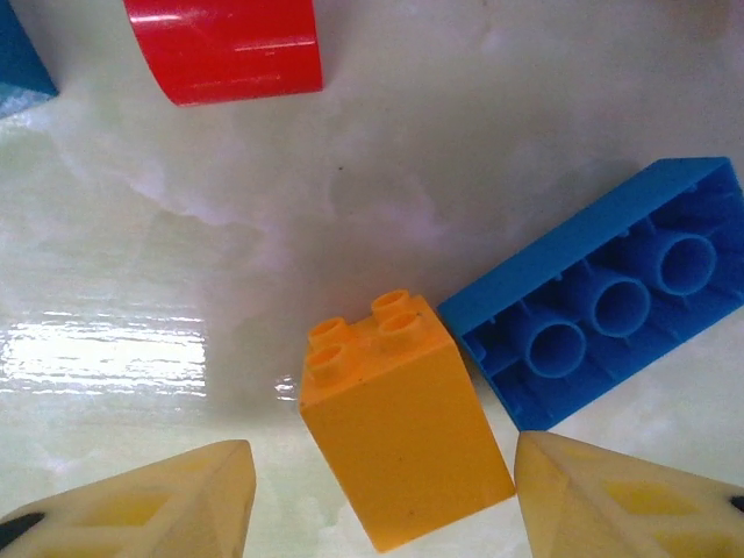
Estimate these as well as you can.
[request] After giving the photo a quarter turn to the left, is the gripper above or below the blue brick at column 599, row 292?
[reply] below
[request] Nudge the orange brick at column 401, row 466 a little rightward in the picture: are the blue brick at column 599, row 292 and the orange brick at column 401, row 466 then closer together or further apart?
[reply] closer together
